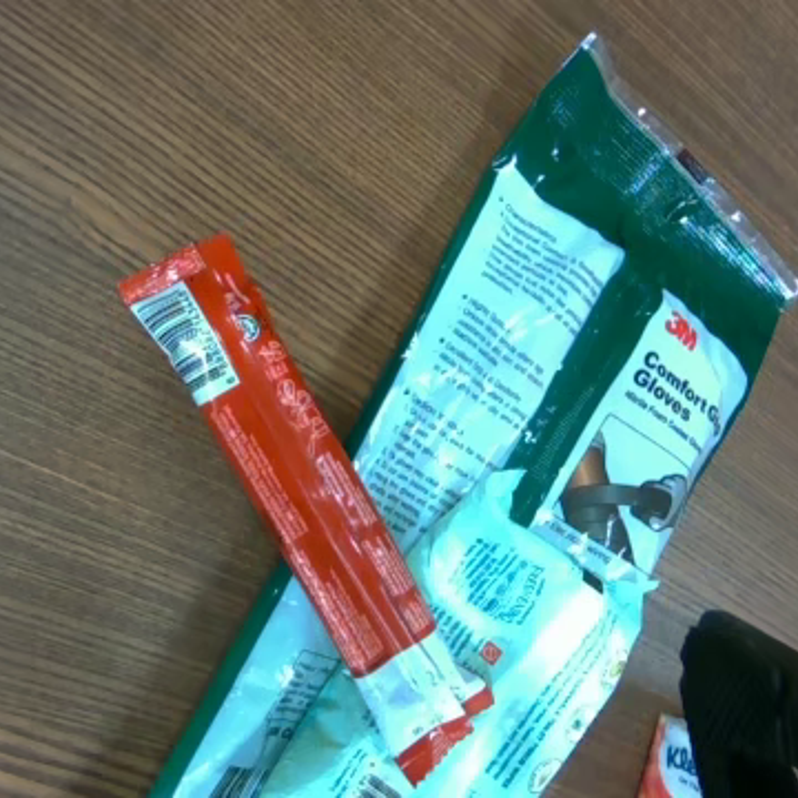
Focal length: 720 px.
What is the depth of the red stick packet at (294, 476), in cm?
19.3
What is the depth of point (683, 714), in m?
0.088
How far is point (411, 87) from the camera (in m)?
0.215
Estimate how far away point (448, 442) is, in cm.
21.7
